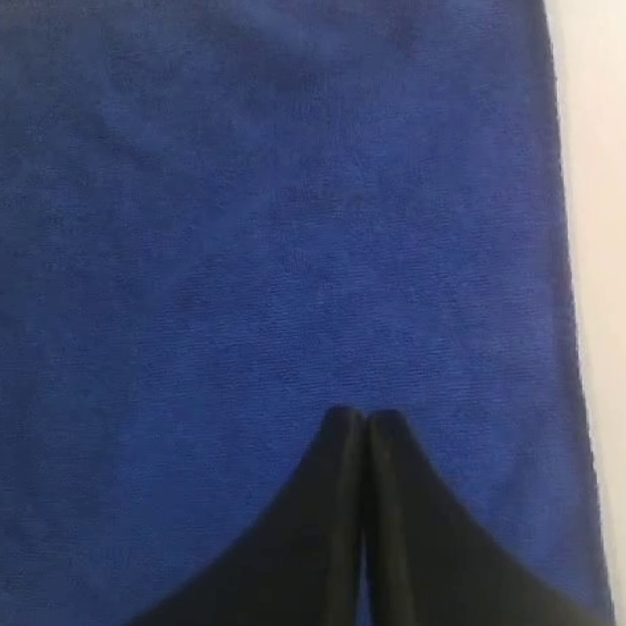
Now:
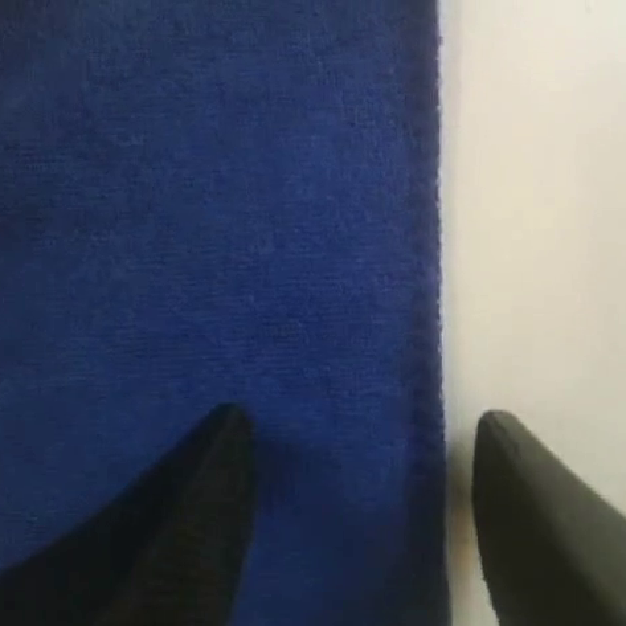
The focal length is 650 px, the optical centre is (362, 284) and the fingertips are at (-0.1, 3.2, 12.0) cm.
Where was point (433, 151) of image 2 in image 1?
[554, 142]
